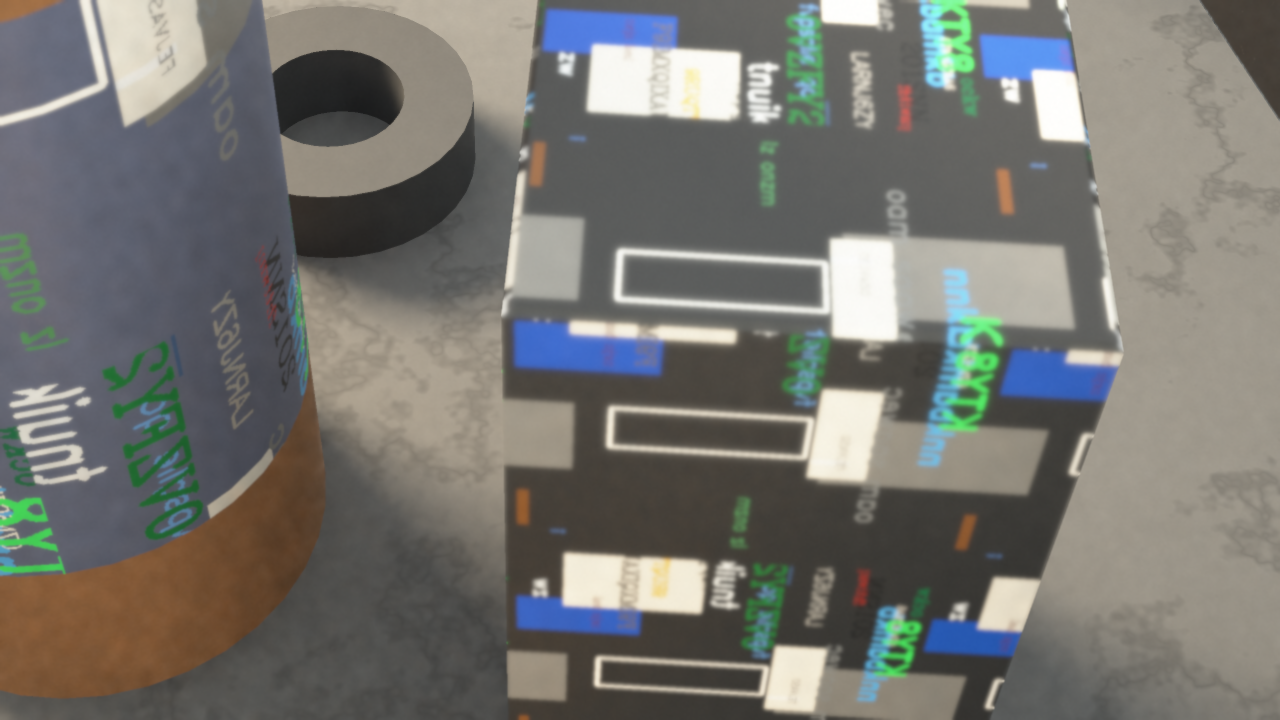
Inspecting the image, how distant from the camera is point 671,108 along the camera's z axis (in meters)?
0.220

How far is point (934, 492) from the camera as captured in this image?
219mm

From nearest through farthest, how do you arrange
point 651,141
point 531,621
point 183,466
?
point 651,141, point 531,621, point 183,466

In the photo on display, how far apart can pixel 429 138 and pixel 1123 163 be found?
164mm

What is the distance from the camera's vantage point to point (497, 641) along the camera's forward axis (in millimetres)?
363

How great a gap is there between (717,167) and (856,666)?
0.239 feet

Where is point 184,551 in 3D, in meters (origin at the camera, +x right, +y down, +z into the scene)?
(-0.078, 0.033, 0.331)

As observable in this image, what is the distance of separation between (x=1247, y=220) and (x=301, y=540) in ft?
0.752

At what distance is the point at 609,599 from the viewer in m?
0.239

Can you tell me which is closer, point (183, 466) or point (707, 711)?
point (707, 711)

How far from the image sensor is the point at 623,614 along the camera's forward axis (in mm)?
241

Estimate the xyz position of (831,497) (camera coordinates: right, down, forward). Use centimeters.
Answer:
(2.2, 1.6, 22.1)

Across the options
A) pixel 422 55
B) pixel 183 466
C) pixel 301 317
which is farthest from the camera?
pixel 422 55

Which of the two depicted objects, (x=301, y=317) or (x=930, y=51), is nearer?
(x=930, y=51)

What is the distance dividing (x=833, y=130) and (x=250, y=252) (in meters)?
0.118

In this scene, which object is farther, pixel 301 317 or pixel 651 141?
pixel 301 317

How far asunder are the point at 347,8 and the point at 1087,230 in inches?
10.84

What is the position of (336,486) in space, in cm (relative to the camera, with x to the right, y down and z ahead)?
(-6.1, 2.5, 38.4)

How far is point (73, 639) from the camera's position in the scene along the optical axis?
33.7 centimetres

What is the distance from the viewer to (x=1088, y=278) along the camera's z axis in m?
0.205

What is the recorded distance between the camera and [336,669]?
0.358m

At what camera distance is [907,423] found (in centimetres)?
21.0

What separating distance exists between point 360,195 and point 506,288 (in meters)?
0.216
